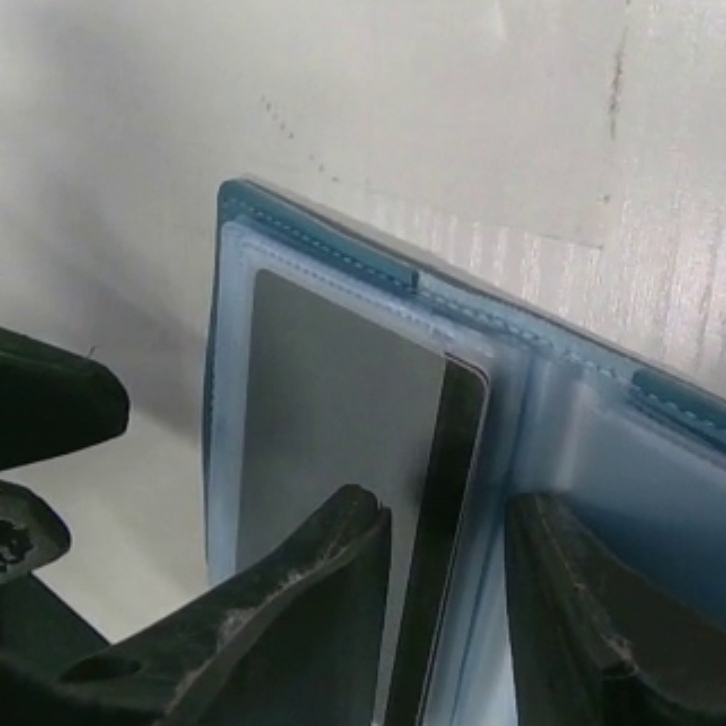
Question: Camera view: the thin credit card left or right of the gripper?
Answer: Hmm, left.

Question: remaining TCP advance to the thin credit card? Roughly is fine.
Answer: 22 millimeters in the pointing direction.

